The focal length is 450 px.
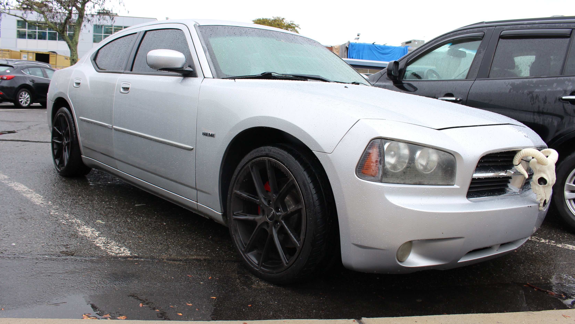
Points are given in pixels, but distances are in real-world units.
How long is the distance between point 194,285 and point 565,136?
2.97 m

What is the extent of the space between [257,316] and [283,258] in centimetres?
35

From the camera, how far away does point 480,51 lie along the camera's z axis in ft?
13.8

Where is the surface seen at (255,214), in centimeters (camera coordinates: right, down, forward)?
(-19, 31, 269)

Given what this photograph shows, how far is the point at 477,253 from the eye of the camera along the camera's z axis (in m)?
2.25

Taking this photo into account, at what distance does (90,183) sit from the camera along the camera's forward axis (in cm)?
461

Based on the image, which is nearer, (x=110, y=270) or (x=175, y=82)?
(x=110, y=270)

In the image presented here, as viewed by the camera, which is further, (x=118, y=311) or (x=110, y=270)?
(x=110, y=270)

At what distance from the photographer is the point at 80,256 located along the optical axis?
2766 millimetres

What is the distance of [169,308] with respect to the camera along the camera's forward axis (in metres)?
2.16

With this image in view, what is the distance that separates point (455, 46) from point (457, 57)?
0.14 m

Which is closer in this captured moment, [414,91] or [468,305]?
[468,305]

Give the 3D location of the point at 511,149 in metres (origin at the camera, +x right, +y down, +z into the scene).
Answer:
(1.13, -0.06, 2.29)

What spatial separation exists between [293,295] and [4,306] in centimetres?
137

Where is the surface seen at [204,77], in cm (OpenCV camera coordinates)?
(-54, -55, 292)

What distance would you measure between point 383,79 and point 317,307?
345 centimetres

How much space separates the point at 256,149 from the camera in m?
2.52

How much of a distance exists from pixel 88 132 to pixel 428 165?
3.12 metres

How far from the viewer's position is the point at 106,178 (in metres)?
4.89

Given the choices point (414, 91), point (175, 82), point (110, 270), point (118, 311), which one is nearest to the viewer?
point (118, 311)

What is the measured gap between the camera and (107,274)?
2.51 metres

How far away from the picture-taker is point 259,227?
2514 millimetres

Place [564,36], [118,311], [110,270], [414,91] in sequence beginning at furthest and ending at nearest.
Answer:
[414,91], [564,36], [110,270], [118,311]
